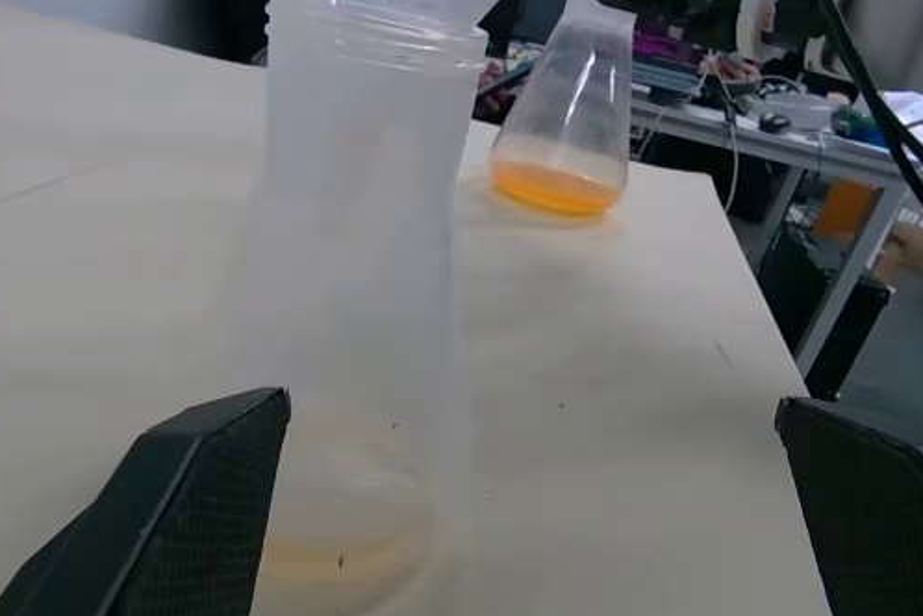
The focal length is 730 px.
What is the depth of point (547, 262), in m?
0.457
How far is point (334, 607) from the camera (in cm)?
20.4
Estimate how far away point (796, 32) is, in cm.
34.6
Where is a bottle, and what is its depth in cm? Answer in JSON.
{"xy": [560, 151], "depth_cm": 50.9}
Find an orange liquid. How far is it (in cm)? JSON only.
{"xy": [547, 188], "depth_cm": 53.3}
